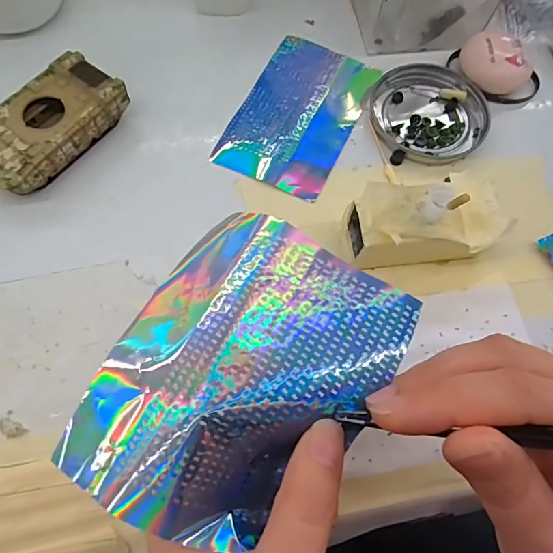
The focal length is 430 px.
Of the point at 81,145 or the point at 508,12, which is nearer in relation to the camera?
the point at 81,145

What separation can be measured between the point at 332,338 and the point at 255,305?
0.107 feet

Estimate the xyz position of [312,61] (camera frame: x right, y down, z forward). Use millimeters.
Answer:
(26, -155, 313)

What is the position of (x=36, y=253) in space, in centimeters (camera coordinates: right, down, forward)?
(-13.9, -1.3, 25.1)

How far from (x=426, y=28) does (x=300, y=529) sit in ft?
1.088

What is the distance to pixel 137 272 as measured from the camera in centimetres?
25.0

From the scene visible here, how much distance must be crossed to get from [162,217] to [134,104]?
0.092 metres

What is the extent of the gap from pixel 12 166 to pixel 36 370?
0.383 ft

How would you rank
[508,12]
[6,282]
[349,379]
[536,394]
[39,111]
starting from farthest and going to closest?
[508,12] → [39,111] → [6,282] → [349,379] → [536,394]

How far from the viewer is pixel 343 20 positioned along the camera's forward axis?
1.086 ft

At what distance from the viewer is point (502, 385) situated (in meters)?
0.129

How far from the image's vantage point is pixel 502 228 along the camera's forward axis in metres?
0.229

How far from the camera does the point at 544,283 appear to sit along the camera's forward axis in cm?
25.6

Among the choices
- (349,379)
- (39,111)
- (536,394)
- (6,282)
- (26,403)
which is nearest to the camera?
(536,394)

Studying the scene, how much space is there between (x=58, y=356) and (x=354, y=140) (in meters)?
0.223

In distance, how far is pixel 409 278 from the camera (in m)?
0.251

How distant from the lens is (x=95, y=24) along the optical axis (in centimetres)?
31.9

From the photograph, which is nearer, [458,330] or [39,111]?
[458,330]

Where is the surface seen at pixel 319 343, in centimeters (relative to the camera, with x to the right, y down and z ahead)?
(1.7, 2.6, 16.5)

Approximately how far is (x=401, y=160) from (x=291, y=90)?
9.1cm

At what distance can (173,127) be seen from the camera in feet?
0.957

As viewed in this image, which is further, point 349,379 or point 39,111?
point 39,111

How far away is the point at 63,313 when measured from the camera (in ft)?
0.788
